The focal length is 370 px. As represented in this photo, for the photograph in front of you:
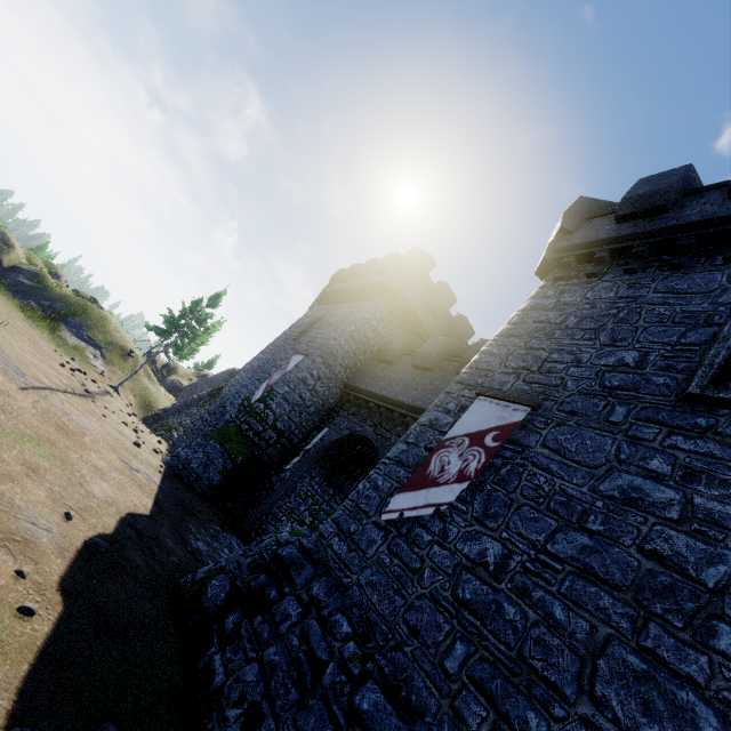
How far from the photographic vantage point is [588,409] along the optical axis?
721 cm

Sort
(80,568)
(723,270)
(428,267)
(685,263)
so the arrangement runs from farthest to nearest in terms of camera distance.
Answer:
1. (428,267)
2. (685,263)
3. (723,270)
4. (80,568)

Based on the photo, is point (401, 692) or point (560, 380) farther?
point (560, 380)

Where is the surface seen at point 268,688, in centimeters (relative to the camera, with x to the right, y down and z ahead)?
(-153, 512, 580)

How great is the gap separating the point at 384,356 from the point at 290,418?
5849 mm

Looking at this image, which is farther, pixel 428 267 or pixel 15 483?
pixel 428 267

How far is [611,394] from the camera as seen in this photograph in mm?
7176

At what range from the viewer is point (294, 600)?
7.10m

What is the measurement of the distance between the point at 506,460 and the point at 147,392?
26476 millimetres

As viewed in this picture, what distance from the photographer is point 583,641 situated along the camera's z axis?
461 centimetres

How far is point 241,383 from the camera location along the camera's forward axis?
79.0 feet

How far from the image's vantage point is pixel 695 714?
370cm

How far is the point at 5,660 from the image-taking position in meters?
4.13

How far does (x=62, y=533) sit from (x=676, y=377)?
11511 mm

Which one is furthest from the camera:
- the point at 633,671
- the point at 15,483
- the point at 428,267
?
the point at 428,267

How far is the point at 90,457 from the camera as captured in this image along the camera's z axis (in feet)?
33.1

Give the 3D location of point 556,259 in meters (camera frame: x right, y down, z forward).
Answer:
(6.28, -3.47, 11.99)

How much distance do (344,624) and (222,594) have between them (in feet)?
9.93

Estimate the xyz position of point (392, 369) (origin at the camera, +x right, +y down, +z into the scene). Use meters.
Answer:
(1.35, 0.20, 18.34)

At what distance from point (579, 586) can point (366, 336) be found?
16.6 metres

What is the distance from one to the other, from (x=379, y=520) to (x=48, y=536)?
6.06 m

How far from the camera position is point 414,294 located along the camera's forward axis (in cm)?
2141

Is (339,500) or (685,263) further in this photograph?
(339,500)
